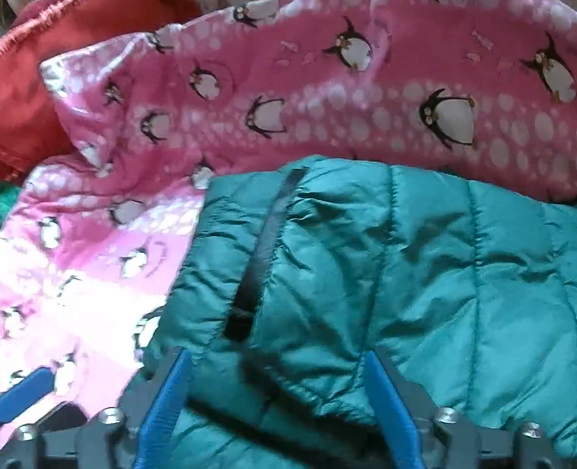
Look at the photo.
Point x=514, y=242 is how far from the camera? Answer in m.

0.135 metres.

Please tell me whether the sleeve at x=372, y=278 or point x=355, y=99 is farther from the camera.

Point x=355, y=99.

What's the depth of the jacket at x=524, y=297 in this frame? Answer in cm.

12.1 centimetres.

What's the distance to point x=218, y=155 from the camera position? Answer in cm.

36.8 centimetres.

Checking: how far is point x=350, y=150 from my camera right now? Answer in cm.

29.3 centimetres.

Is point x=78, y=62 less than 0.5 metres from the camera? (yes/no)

Yes.

